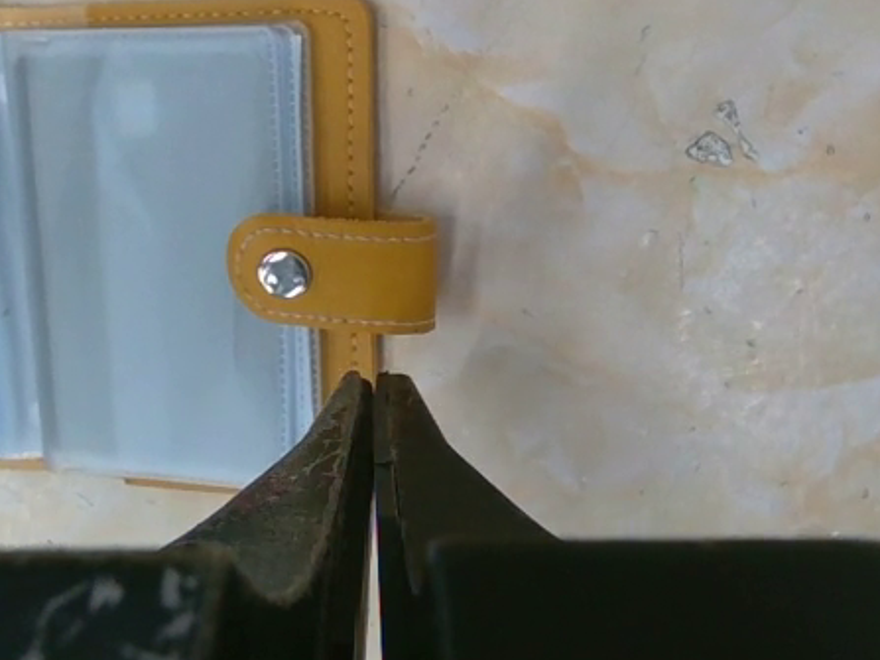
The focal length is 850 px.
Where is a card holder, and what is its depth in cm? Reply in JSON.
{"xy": [22, 174], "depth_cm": 18.2}
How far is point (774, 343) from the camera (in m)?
0.160
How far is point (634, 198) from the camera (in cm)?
16.0
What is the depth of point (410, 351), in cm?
17.6
